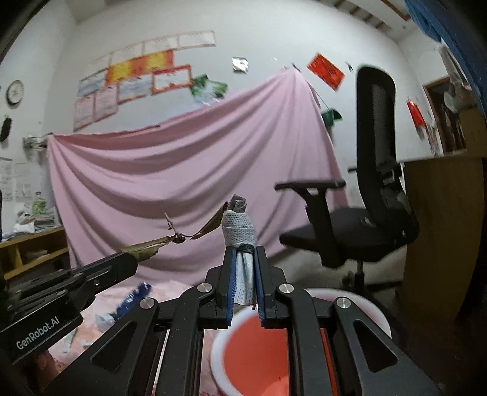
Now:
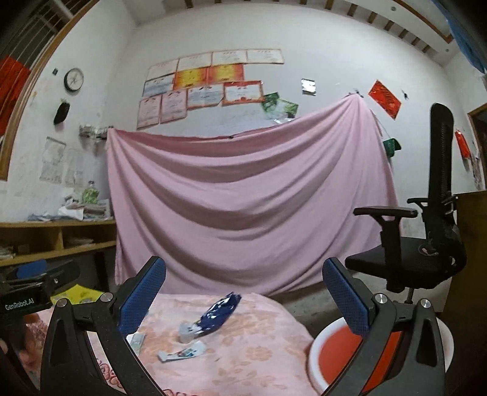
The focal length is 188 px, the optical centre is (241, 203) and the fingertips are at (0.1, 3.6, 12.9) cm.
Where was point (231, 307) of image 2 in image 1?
[142, 296]
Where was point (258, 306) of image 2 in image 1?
[167, 295]
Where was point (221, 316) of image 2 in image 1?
[132, 305]
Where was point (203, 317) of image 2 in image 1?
[119, 308]
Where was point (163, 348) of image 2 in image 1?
[87, 338]
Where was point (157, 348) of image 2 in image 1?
[84, 337]
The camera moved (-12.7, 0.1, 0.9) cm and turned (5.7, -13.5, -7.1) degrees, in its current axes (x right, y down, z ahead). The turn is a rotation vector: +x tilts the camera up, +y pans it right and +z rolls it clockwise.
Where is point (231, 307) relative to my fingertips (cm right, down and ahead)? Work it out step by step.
Match in image 1: (142, 296)
Lens distortion: too large to triangulate
Depth by eye ≈ 30.8 cm
Right of the camera ≈ -1.8 cm
Down from the camera ≈ 19.2 cm
From the fingertips = (right, down, depth) - fingertips = (-1.8, 19.2, 30.8) - (0.1, 3.6, 12.9) = (-1.9, 15.6, 17.9) cm
Between the fingers? no
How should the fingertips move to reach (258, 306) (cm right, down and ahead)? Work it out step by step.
Match in image 1: (167, 295)
Lens distortion: too large to triangulate
Depth by eye ≈ 32.5 cm
Right of the camera ≈ 3.3 cm
Down from the camera ≈ 20.3 cm
From the fingertips = (right, down, depth) - fingertips = (3.3, 20.3, 32.5) - (0.1, 3.6, 12.9) = (3.2, 16.7, 19.6) cm
Between the fingers? no
